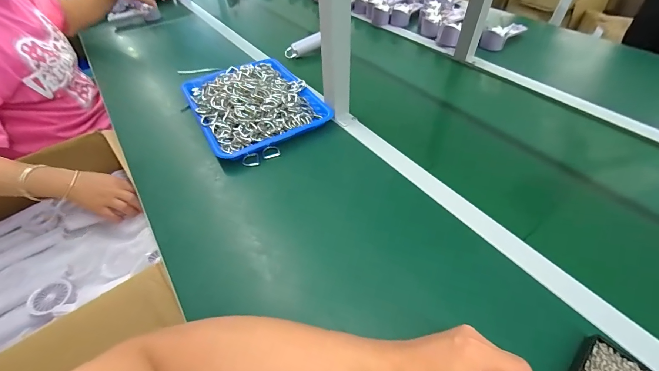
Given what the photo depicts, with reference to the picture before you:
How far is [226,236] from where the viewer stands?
22.24 inches

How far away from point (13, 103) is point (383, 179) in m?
0.830

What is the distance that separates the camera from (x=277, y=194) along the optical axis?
1.909 feet

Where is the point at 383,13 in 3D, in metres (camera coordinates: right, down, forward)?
(0.180, -0.574, 0.984)

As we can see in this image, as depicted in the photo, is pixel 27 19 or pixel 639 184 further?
pixel 639 184

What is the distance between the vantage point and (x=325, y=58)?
555 millimetres

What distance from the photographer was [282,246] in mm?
597

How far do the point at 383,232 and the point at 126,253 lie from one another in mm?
491

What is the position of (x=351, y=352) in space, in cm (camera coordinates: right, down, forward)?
(2.1, 16.1, 28.4)

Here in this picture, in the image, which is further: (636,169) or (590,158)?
(590,158)

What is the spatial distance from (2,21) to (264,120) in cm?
59.1

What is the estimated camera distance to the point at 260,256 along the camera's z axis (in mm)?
589

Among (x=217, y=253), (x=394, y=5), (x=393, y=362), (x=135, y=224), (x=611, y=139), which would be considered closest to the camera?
(x=393, y=362)

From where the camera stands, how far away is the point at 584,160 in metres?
1.230

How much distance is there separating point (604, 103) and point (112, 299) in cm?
166.2

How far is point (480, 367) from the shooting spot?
0.251 m

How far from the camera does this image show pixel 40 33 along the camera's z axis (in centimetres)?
69.9

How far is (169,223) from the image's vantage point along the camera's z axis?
0.496 metres

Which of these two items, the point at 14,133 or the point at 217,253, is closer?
the point at 217,253

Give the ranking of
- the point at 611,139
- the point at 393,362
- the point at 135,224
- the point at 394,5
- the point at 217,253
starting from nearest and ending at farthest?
the point at 393,362, the point at 217,253, the point at 135,224, the point at 394,5, the point at 611,139

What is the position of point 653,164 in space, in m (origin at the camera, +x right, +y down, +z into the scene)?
(1.048, -0.068, 0.952)

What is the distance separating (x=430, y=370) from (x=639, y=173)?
1247 millimetres

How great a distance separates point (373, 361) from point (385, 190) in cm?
33.1
